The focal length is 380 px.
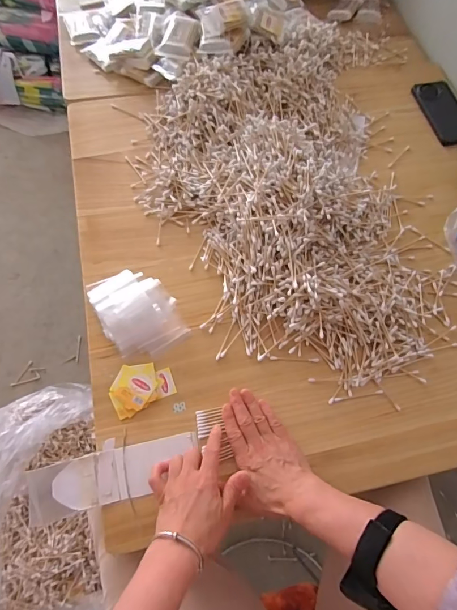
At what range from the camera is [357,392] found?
499mm

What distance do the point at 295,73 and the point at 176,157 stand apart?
10.48 inches

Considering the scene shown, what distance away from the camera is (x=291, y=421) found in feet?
1.62

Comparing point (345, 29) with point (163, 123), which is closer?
point (163, 123)

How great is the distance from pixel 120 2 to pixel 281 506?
99.1 centimetres

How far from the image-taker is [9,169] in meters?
1.31

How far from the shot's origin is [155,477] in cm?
44.4

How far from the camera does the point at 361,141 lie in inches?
26.68

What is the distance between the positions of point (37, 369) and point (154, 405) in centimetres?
64.7

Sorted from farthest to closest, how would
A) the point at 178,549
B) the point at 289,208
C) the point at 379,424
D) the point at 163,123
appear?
1. the point at 163,123
2. the point at 289,208
3. the point at 379,424
4. the point at 178,549

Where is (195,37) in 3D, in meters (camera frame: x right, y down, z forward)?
(-0.058, -0.476, 0.702)

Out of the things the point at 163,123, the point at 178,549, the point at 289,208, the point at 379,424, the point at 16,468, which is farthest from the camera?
the point at 16,468

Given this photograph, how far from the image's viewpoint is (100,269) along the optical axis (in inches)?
22.78

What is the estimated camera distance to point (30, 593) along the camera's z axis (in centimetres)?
71.0

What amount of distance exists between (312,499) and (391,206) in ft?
1.53

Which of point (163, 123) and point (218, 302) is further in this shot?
point (163, 123)

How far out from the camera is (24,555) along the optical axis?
0.73 meters

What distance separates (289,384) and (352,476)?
0.449 feet

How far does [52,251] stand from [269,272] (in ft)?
2.82

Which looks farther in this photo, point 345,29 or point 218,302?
point 345,29

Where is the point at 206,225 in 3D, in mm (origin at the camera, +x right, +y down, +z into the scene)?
(-33, -126, 608)

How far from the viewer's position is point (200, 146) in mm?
650

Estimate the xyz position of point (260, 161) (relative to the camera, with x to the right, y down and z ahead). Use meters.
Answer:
(0.049, -0.213, 0.573)
